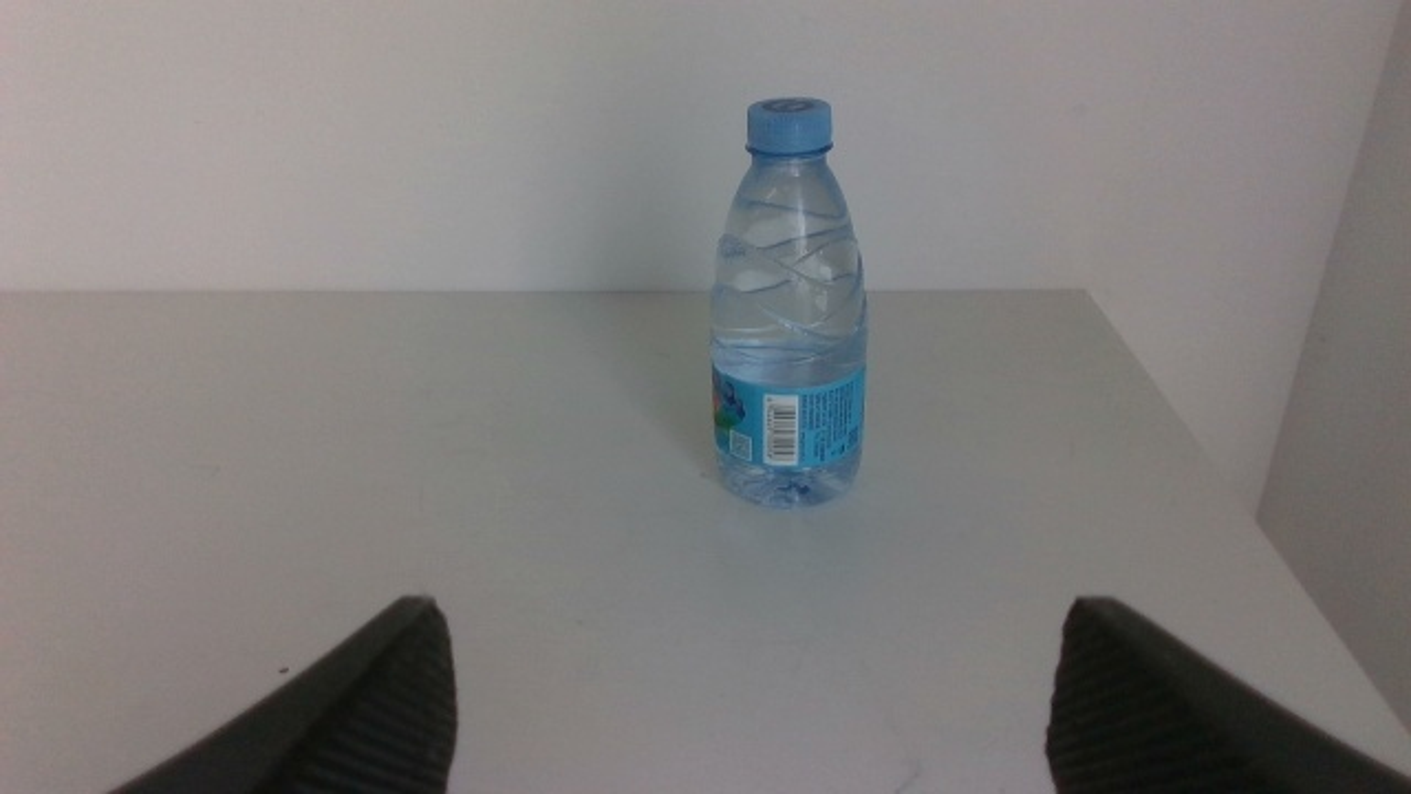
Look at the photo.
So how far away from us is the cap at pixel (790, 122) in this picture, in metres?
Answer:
0.348m
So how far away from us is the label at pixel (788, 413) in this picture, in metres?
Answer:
0.383m
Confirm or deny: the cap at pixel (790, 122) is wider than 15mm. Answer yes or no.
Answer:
yes
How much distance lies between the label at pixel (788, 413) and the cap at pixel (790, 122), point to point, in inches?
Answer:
4.3in
